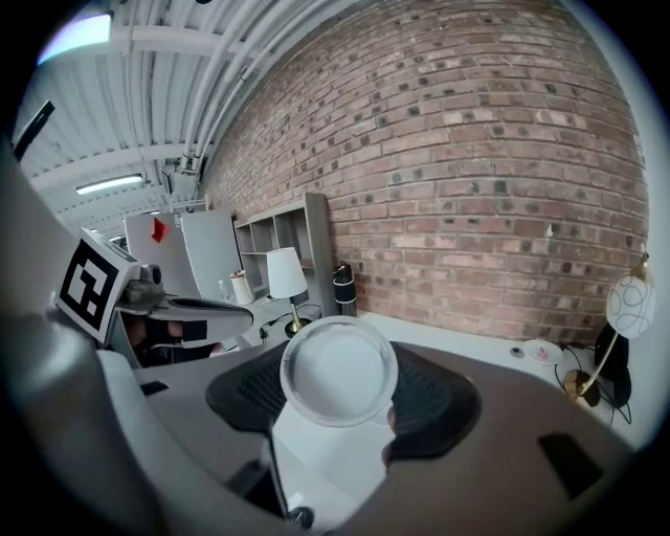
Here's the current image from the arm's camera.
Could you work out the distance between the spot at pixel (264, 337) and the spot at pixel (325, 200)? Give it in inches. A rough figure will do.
27in
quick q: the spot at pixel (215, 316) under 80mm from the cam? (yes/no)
no
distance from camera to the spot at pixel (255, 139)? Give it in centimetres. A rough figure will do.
92cm
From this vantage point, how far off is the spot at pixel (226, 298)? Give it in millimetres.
990mm
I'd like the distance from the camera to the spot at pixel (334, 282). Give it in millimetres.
660mm
